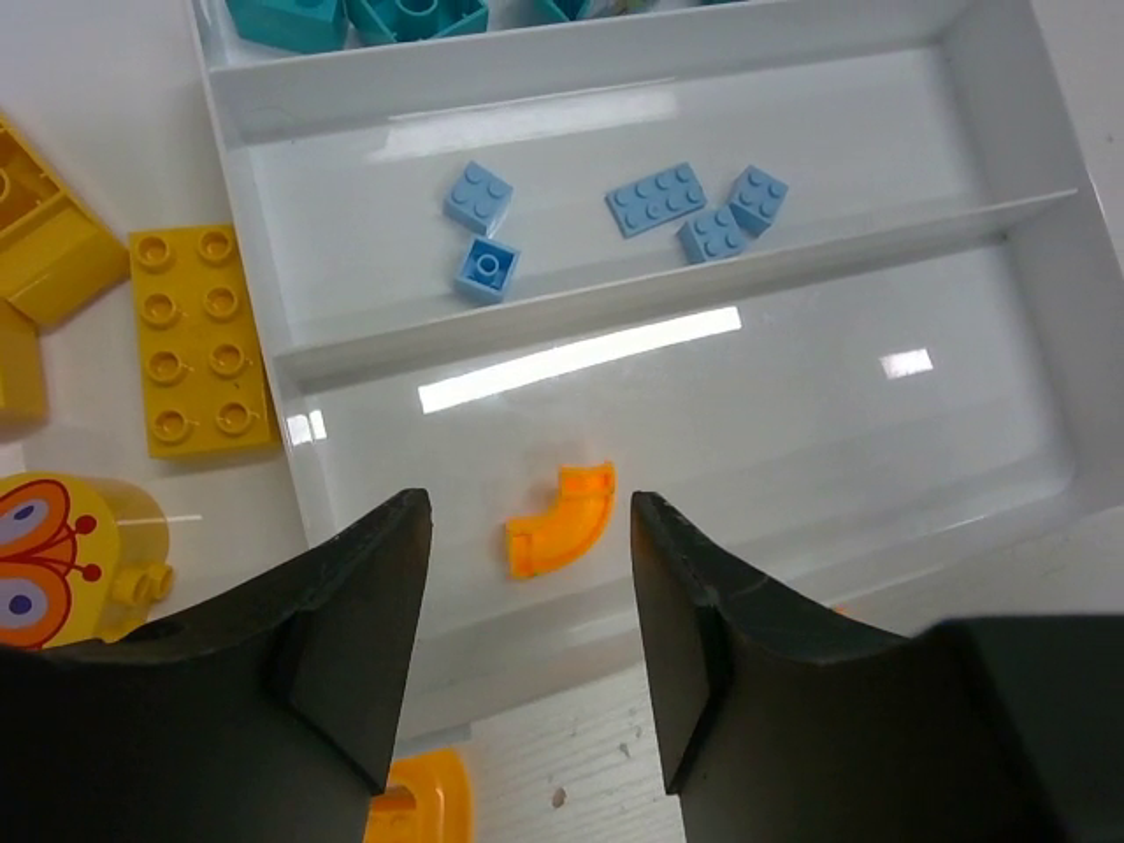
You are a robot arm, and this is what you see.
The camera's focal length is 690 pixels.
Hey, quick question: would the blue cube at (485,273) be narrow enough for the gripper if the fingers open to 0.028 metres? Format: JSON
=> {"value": true}
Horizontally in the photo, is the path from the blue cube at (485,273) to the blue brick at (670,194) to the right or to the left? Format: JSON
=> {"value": "right"}
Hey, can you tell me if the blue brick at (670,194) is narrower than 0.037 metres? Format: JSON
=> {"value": true}
